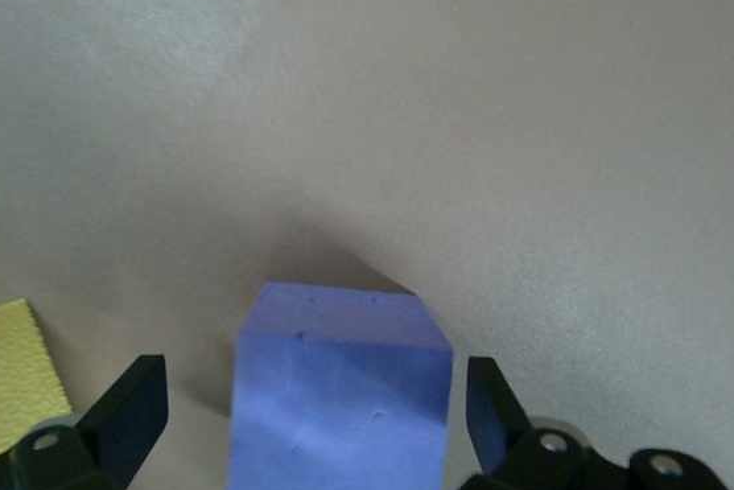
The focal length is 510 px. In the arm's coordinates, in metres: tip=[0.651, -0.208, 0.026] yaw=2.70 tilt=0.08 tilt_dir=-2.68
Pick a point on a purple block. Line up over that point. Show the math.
Purple block: pixel (337, 400)
Spot straight below the gripper: (316, 389)
Gap right in the picture ≈ 0.006 m
Gap up in the picture ≈ 0.007 m, ignoring height (the point only appears below the landing spot because of the viewpoint)
Picture right, in the arm's axes = (cos(yaw), sin(yaw)) = (cos(2.70), sin(2.70)) = (-0.904, 0.427)
Picture up, in the arm's axes = (-sin(yaw), cos(yaw)) = (-0.427, -0.904)
Move = gap right × picture right + gap up × picture up = 0.006 × (-0.904, 0.427) + 0.007 × (-0.427, -0.904) = (-0.008, -0.004) m
Goal = tip + move = (0.651, -0.208) + (-0.008, -0.004) = (0.643, -0.212) m
Distance to move = √((-0.008)² + (-0.004)²) = 0.009 m
Lined up before moving (within 0.02 m)? 0.009 < 0.02, so yes
